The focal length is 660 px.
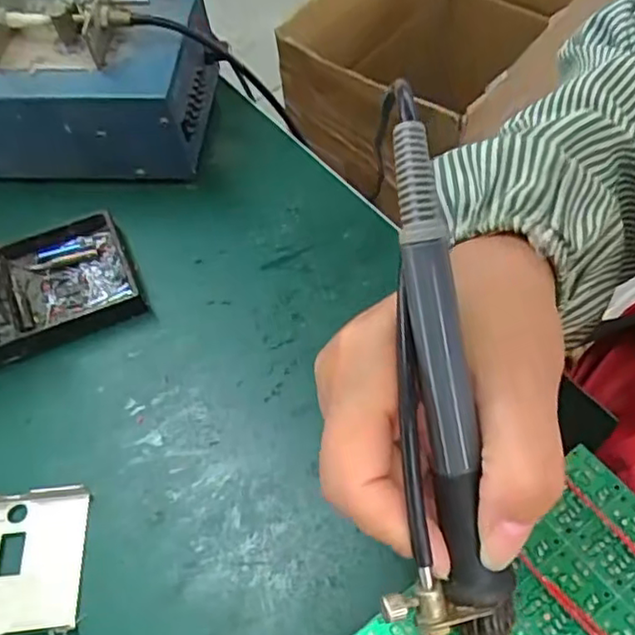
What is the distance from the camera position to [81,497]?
0.342 m

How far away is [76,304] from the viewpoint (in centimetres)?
40.8

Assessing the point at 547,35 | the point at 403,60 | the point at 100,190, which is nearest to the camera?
the point at 100,190

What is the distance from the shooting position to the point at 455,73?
1.189 m

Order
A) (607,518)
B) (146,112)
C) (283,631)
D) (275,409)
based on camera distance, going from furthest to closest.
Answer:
(146,112)
(275,409)
(283,631)
(607,518)

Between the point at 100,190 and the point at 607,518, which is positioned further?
the point at 100,190

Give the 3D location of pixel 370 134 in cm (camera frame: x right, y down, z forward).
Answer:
(7.3, -24.3, 90.0)

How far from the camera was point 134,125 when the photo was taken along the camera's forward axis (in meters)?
0.431

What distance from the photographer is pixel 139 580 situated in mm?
316

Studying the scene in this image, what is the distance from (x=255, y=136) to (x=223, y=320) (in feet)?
0.539

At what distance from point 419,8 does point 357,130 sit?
29.9 centimetres

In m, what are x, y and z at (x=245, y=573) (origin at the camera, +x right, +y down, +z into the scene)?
(-0.034, 0.123, 0.309)

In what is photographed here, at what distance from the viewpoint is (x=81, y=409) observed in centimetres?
37.5

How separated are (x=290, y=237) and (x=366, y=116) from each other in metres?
0.506

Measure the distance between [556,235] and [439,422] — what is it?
8.8 centimetres

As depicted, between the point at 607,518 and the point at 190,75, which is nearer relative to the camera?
the point at 607,518

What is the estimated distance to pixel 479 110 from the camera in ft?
2.409

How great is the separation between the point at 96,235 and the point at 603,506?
0.338 m

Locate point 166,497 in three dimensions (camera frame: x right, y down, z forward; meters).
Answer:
(-0.077, 0.093, 0.338)

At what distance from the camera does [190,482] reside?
340mm

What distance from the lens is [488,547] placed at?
17.6 cm

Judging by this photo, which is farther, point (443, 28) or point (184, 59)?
point (443, 28)

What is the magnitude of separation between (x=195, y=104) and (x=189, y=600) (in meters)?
0.318
